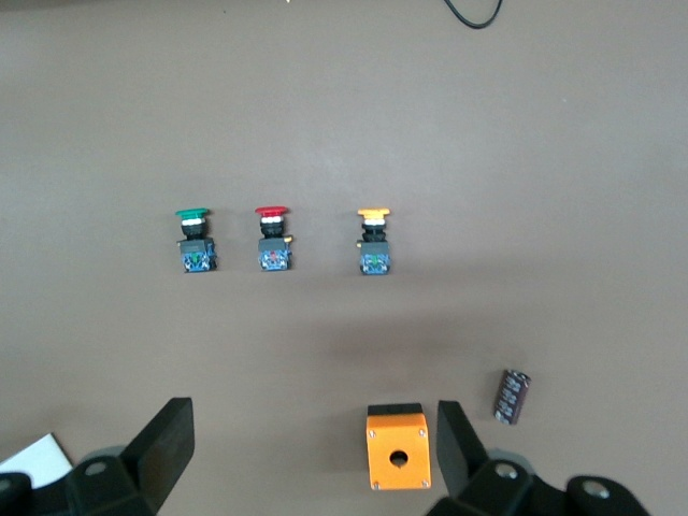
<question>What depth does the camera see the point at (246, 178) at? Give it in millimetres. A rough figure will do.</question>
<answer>527 mm</answer>
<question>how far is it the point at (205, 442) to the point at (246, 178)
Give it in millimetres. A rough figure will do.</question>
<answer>365 mm</answer>
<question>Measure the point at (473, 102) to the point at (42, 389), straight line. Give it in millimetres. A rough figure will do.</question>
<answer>695 mm</answer>
